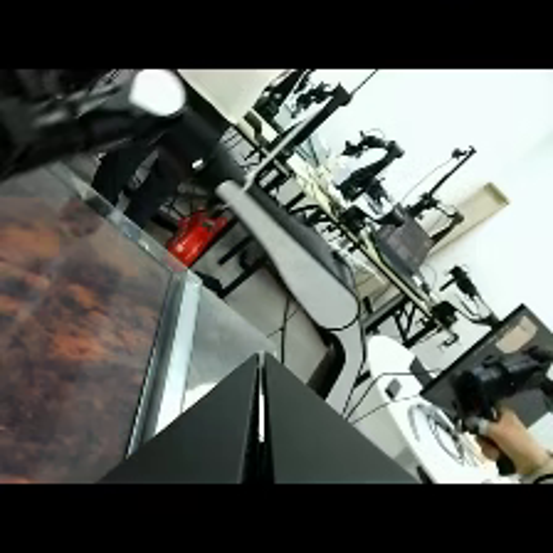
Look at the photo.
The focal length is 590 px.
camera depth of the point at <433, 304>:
351 centimeters
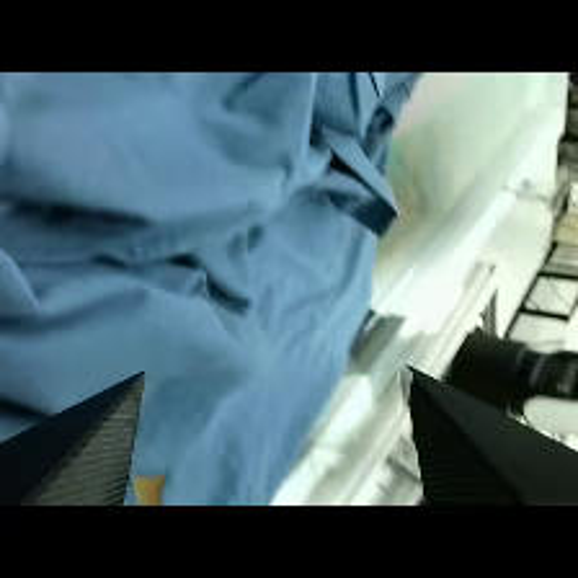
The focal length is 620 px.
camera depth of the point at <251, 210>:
37 centimeters
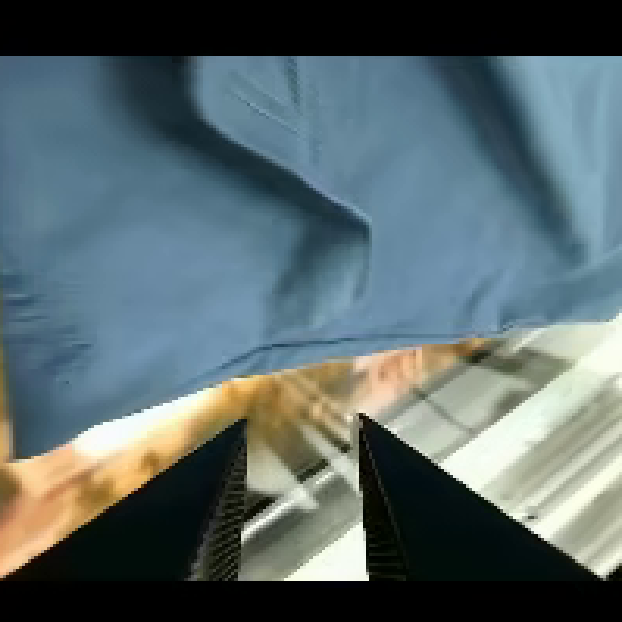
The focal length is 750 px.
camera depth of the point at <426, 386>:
35 centimeters
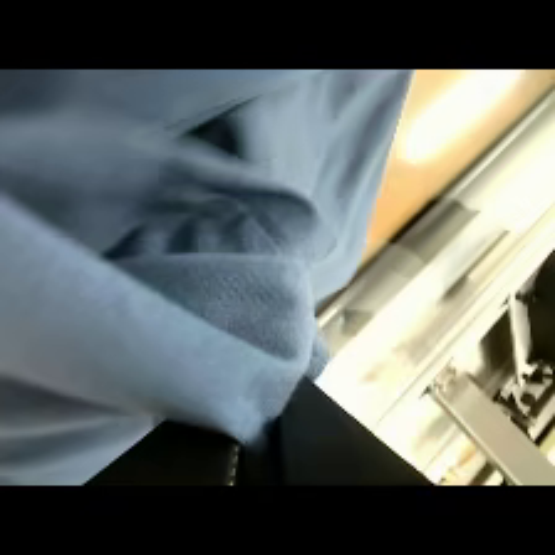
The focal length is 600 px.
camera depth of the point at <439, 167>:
47 centimeters
